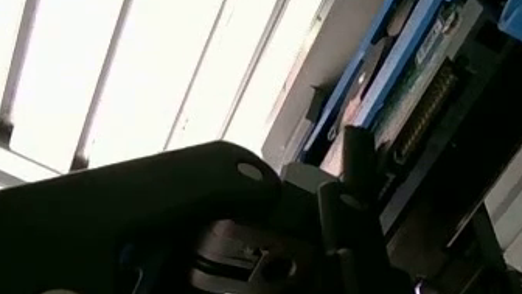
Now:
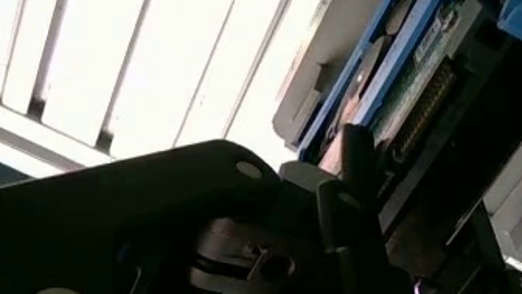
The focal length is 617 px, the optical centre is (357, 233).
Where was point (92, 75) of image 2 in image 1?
[64, 96]
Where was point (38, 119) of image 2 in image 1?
[5, 145]
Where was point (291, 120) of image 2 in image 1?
[282, 147]
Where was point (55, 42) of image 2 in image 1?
[22, 60]
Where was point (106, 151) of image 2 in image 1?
hidden
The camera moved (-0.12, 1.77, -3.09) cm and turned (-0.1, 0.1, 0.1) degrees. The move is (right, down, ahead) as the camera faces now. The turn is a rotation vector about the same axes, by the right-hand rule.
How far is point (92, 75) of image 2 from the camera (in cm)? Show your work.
Same point in image 1: (64, 96)
Lens distortion: small
Without the rotation = (64, 96) rotated by (0.1, -0.1, -0.1) degrees = (62, 95)
Shift in x = 62 - 92 = -30 px
Pixels from centre = 62 - 357 = -295 px
Depth = (focal length * move right - pixels from centre * move ahead) / shift = (617 * (-0.12) - (-295) * (-3.09)) / (-30) = (-74.04 - 911.55) / (-30) = -985.59 / (-30) = 32.9 cm
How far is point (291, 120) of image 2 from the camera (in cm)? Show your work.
Same point in image 1: (282, 147)
Lens distortion: small
Without the rotation = (282, 147) rotated by (0.1, -0.1, -0.1) degrees = (281, 146)
Shift in y = 146 - 120 = 26 px
Pixels from centre = 146 - 233 = -87 px
Depth = (focal length * move down - pixels from centre * move ahead) / shift = (617 * 1.77 - (-87) * (-3.09)) / 26 = (1092.09 - 268.83) / 26 = 823.26 / 26 = 31.7 cm
